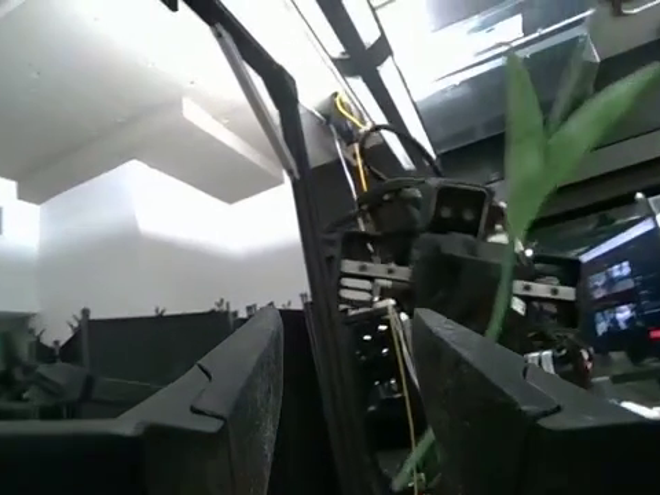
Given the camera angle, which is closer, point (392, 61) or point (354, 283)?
point (354, 283)

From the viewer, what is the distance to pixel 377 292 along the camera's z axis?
32.6 cm

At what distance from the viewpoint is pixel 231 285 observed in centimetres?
355.4

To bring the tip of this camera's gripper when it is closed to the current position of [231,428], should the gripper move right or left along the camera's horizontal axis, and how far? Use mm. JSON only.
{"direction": "left", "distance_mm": 20}

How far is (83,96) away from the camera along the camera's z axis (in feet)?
9.270

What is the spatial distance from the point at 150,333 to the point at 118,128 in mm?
1619

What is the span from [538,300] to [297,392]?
8.870ft

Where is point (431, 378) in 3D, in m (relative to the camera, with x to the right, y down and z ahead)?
(0.021, 0.027, 0.093)

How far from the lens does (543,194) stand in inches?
9.08

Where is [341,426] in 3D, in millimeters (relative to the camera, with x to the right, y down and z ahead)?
(19, 305, 758)

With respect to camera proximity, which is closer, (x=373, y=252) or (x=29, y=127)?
(x=373, y=252)

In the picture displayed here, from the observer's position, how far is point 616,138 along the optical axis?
3236 mm

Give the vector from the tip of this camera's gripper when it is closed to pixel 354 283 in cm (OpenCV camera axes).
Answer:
(1.1, 0.8, 21.7)

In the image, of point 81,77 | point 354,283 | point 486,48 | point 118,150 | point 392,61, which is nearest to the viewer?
point 354,283

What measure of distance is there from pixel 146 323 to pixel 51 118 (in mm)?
1658

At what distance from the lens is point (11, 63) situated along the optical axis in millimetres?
2456

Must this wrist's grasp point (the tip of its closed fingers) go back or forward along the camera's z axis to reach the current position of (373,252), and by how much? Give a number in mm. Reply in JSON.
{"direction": "forward", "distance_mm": 225}

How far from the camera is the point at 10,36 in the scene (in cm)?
228.2

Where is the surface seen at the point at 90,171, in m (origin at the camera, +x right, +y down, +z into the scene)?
(-1.956, -0.622, 3.541)

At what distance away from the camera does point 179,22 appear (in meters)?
2.438

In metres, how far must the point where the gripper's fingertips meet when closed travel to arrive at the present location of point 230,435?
0.054

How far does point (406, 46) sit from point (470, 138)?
1248mm

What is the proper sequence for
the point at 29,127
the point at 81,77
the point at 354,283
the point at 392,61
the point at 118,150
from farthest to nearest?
the point at 118,150 > the point at 29,127 > the point at 81,77 > the point at 392,61 > the point at 354,283

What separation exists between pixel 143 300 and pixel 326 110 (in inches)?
75.06

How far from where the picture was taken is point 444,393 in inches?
3.41

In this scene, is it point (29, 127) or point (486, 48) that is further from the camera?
point (29, 127)

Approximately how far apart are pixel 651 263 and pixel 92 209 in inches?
140.16
